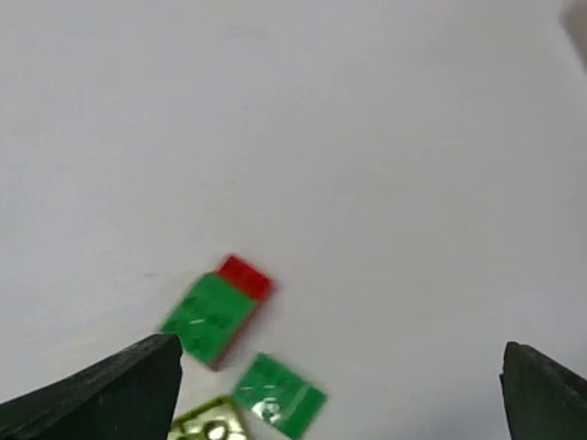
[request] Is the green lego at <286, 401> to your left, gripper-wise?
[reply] Yes.
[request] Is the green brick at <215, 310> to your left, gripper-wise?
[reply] Yes.
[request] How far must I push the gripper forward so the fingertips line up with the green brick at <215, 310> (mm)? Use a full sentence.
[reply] Moving straight along its axis, the tool tip reaches the level of the green brick at <215, 310> after 113 mm.
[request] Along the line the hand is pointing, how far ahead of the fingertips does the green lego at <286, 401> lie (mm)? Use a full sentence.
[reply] Projected onto the approach axis, the distance from the fingertips to the green lego at <286, 401> comes to 80 mm.
